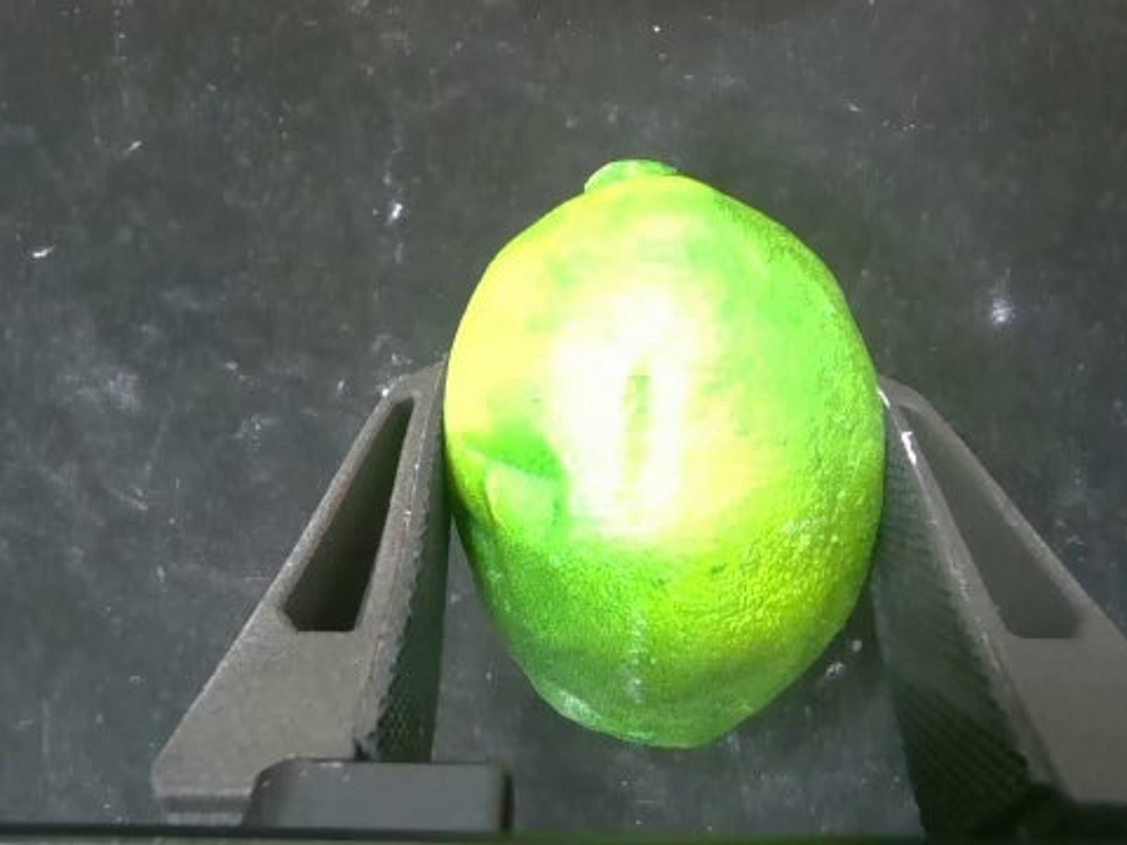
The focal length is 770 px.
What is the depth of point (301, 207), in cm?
15.4
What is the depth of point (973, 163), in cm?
14.3
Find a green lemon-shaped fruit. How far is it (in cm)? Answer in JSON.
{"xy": [663, 409], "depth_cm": 8.6}
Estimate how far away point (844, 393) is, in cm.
9.4
